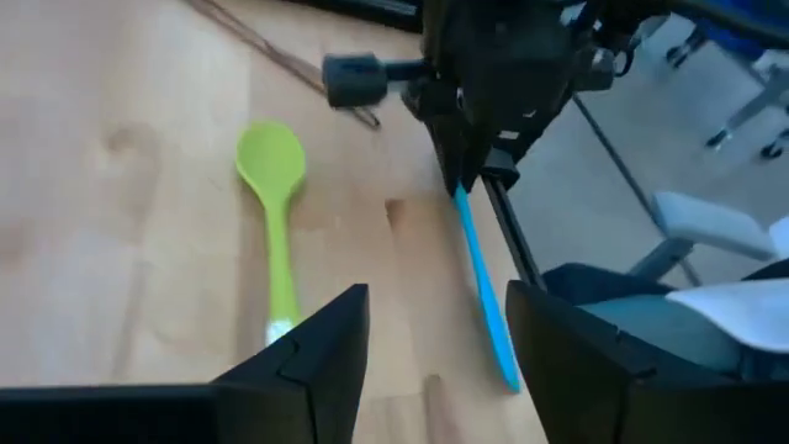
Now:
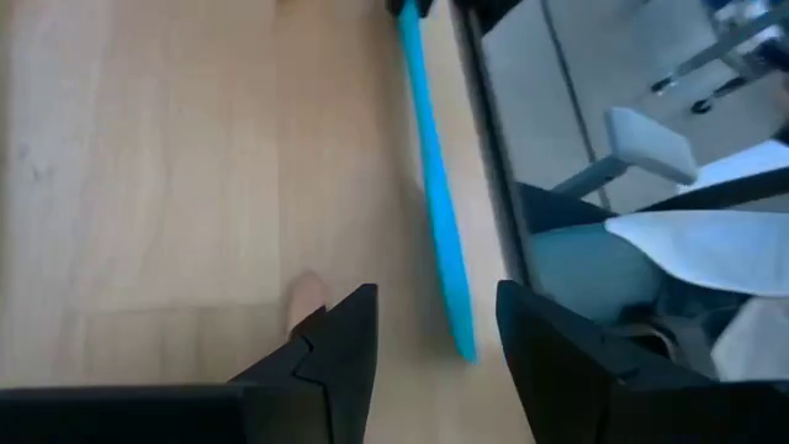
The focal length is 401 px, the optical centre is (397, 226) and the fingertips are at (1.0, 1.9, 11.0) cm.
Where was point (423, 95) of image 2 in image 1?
[472, 236]
